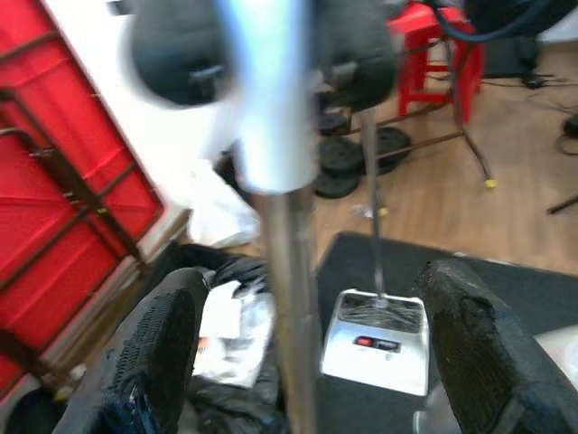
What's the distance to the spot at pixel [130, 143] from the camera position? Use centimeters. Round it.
Maybe 115 centimeters.
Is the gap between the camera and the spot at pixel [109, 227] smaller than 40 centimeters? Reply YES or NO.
NO
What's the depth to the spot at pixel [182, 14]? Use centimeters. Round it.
I'd estimate 10 centimeters.
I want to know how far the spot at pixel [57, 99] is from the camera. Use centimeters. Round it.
Approximately 94 centimeters.
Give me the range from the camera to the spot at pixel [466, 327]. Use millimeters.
77 millimeters from the camera.
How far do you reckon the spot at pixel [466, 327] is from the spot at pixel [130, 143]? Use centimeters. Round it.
That's roughly 123 centimeters.
